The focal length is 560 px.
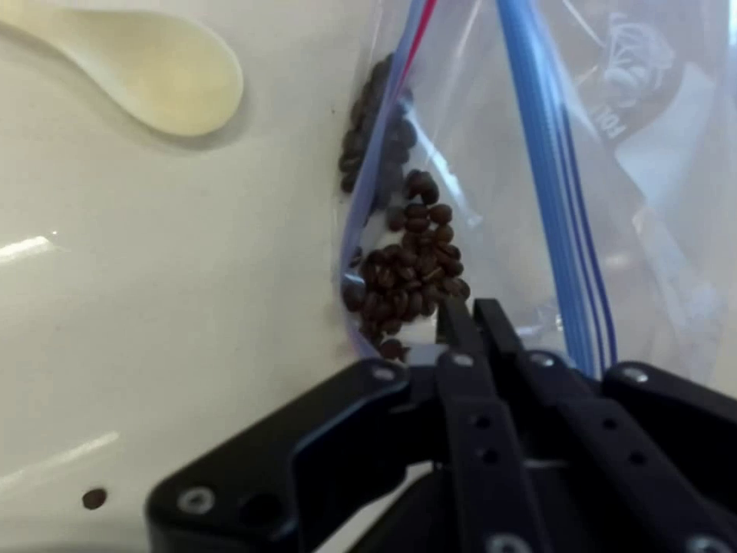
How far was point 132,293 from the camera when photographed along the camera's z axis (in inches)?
7.94

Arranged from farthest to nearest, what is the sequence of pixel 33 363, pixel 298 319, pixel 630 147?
pixel 630 147 → pixel 298 319 → pixel 33 363

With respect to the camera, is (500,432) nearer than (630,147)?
Yes

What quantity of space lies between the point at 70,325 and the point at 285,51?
0.124 meters

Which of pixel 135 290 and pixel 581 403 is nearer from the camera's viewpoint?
pixel 581 403

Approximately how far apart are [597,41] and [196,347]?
208 millimetres

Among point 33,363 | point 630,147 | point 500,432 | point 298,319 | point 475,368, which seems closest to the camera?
point 500,432

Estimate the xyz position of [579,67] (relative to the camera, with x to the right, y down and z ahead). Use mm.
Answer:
(90, -89, 242)

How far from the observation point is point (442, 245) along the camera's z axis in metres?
0.241

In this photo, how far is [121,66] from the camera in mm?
177

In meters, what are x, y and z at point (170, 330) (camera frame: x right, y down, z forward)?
(-0.074, 0.020, 0.209)

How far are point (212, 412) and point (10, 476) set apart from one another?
7.1cm

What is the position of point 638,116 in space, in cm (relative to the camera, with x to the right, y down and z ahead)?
(12.2, -7.2, 25.6)

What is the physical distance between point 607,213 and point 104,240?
21.8 centimetres

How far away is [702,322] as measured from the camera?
0.997 ft

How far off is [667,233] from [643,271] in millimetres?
22

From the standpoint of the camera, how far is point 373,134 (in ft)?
0.726

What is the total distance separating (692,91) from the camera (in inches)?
10.28

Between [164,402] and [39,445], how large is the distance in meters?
0.044

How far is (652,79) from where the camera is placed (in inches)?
9.94

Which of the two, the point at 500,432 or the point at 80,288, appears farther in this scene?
the point at 80,288

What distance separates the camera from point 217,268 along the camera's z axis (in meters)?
0.212

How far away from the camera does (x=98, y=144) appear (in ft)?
0.618
